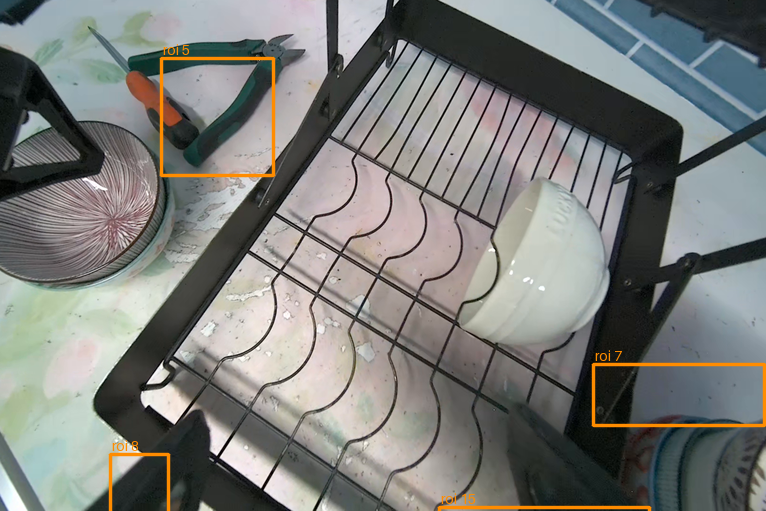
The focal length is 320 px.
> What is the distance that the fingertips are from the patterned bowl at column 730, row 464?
7.5 inches.
